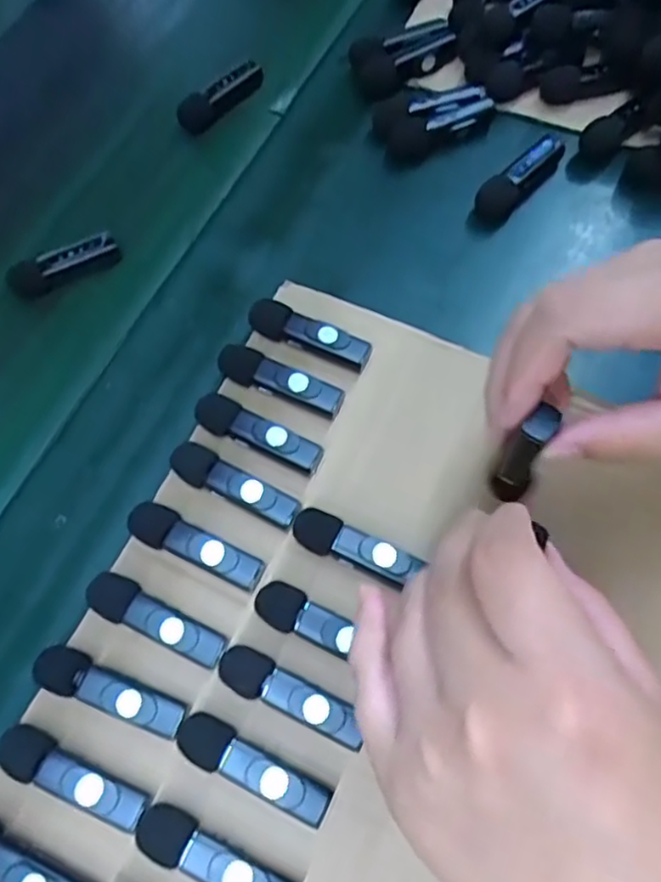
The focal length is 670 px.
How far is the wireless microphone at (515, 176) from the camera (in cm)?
38.0
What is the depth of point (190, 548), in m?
0.294
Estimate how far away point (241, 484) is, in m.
0.305
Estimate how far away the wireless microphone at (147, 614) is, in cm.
29.2
